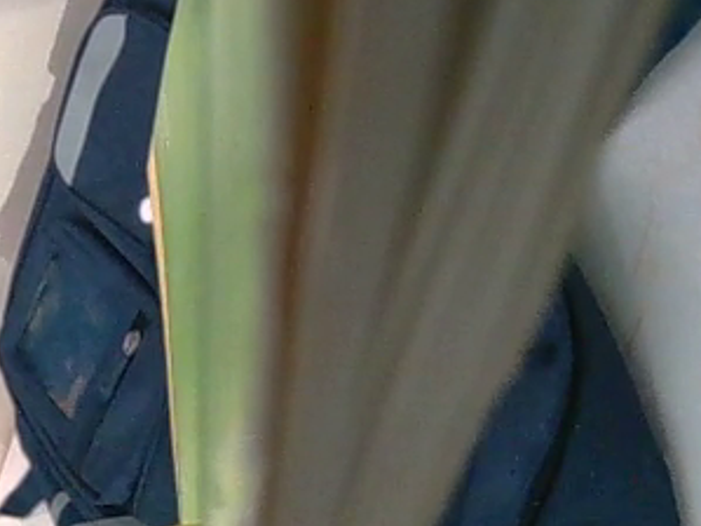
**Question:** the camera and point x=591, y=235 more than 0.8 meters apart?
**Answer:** No

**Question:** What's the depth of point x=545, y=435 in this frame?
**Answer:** About 0.284 meters

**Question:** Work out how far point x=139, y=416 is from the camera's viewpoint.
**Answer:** About 0.488 meters

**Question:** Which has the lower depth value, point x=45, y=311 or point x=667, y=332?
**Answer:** Point x=667, y=332

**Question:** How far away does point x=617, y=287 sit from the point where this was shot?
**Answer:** About 0.324 meters

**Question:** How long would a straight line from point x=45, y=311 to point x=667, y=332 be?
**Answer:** About 0.375 meters

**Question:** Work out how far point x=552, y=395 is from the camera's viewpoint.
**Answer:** About 0.285 meters

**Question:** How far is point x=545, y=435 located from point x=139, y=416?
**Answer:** About 0.268 meters

